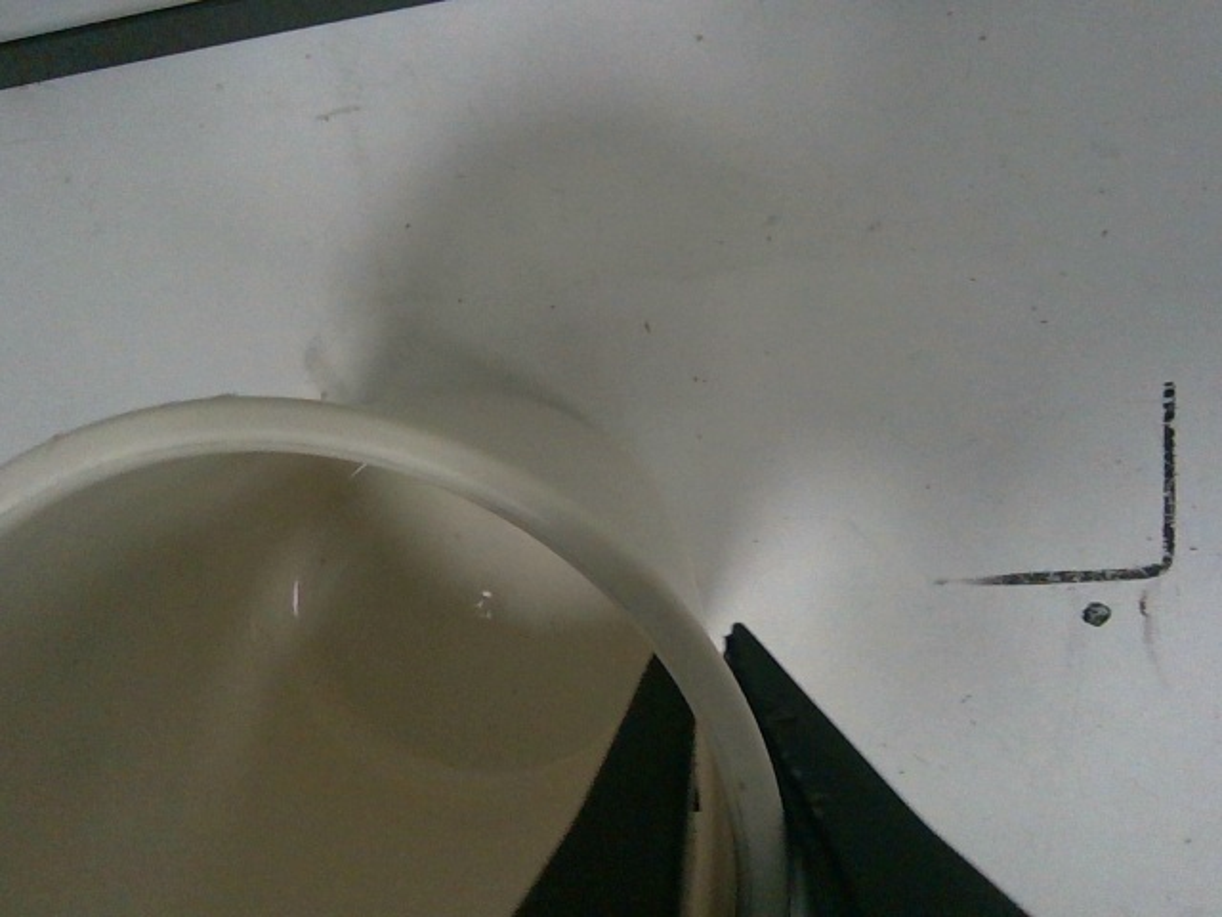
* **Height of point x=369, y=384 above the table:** 0.0 centimeters.
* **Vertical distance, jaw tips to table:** 5.6 centimeters.
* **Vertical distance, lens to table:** 15.3 centimeters.
